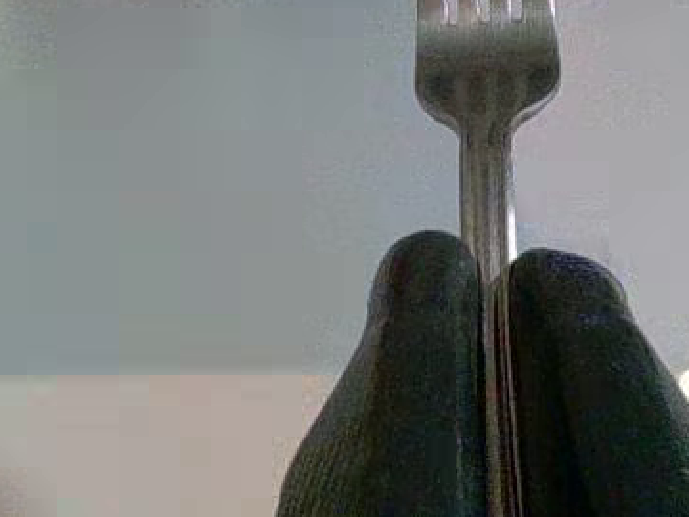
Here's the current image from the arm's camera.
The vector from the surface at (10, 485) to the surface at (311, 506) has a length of 193mm.
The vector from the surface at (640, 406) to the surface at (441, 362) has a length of 18mm.
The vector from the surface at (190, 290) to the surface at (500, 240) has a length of 204mm.
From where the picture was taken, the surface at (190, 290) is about 294mm away.
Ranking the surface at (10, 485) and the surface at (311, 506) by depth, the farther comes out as the surface at (10, 485).
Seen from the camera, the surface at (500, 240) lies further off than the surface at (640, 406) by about 43mm.
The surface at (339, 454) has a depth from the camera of 65mm.
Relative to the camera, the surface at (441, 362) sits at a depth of 70mm.
